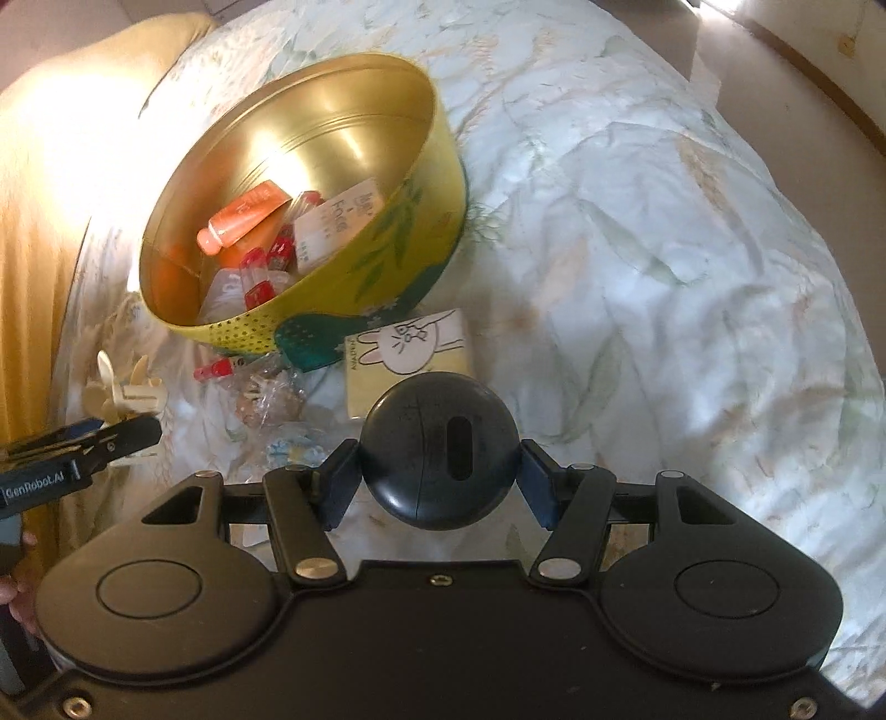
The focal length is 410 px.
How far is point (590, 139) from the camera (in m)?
0.281
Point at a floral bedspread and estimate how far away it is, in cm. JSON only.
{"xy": [664, 276], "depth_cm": 22.7}
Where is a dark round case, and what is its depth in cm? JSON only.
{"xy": [439, 449], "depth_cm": 12.3}
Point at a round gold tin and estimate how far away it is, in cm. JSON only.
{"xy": [443, 183], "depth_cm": 24.0}
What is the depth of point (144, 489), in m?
0.268
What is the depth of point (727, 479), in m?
0.170
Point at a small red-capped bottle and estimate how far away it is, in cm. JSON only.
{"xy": [216, 368], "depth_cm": 24.4}
